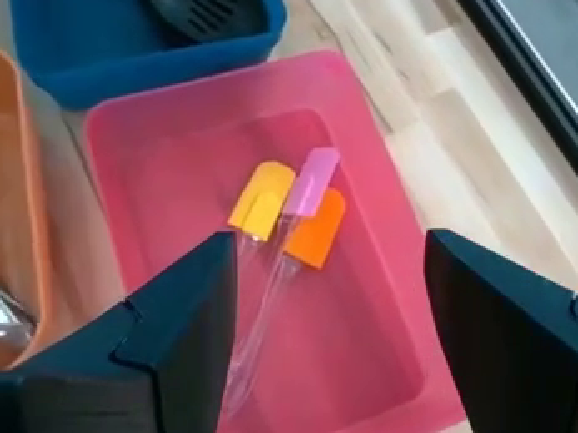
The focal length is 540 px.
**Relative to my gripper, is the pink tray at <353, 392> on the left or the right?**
My answer: right.

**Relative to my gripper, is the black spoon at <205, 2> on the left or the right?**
My answer: left.

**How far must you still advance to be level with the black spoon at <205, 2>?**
Estimated 34.9 cm.

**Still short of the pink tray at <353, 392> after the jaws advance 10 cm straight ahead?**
yes

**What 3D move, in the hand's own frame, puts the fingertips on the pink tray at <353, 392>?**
It's 3.2 cm to the right, 22.0 cm down and 19.6 cm forward.

